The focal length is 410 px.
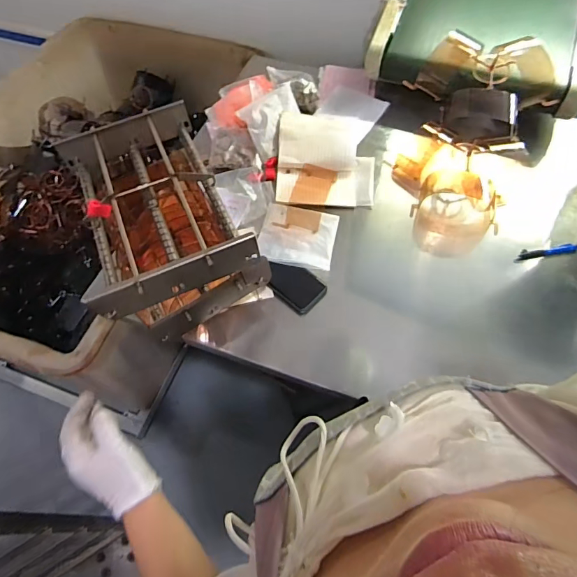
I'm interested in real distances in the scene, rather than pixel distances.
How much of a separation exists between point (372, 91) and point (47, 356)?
1.01 m

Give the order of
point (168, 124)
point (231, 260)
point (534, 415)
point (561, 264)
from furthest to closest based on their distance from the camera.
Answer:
point (561, 264) → point (168, 124) → point (231, 260) → point (534, 415)

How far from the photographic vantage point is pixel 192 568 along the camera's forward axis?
1.465ft

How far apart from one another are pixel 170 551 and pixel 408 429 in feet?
1.01

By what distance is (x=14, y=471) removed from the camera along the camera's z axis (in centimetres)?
158.8

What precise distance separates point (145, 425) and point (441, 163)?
1188mm

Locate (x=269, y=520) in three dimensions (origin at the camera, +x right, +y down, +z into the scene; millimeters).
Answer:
(-15, 174, 306)

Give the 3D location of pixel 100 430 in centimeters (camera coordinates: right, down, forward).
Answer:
(-21.1, 15.9, 45.4)

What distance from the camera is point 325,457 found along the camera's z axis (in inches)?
12.92

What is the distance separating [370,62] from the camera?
997 mm

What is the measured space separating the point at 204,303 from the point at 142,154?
271 millimetres

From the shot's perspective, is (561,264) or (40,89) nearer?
(561,264)

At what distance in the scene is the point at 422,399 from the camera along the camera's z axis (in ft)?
1.09

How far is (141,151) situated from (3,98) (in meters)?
0.98

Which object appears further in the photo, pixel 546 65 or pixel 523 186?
pixel 523 186

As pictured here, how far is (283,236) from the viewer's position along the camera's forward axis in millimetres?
813

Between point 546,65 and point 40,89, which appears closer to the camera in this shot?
point 546,65

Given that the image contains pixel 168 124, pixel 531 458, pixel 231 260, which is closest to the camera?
pixel 531 458

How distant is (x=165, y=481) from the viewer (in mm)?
1280

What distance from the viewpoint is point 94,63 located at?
4.892 ft

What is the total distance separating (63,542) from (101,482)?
65.7 cm

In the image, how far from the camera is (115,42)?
1.47m

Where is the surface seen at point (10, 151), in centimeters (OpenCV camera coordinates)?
(-86.7, -42.9, 124.6)
